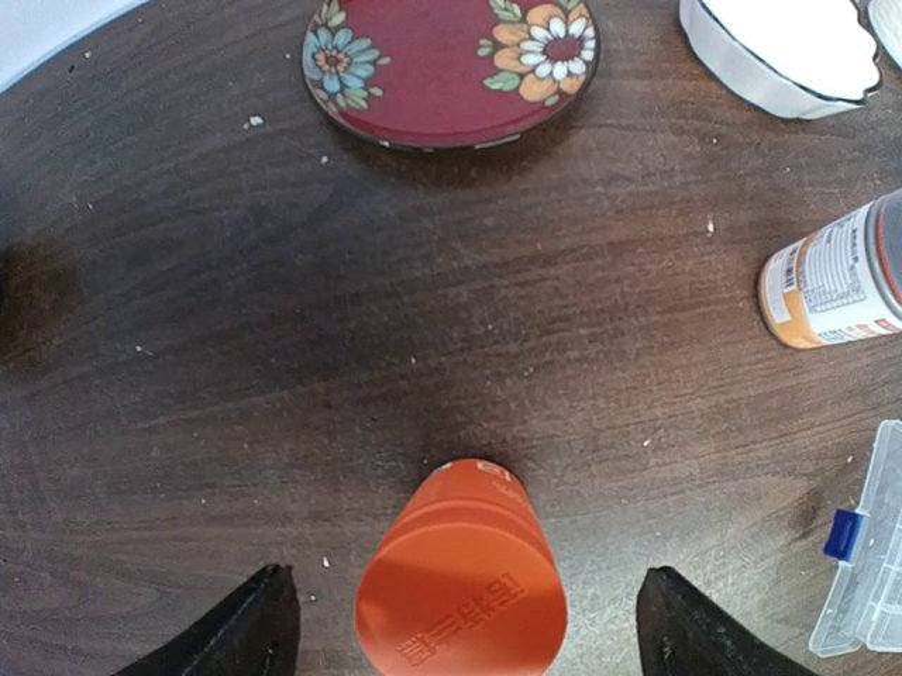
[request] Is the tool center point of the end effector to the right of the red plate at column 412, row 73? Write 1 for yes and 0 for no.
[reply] 1
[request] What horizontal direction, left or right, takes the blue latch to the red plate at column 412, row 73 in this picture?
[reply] left
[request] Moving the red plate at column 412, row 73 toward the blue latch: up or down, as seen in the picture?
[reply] down
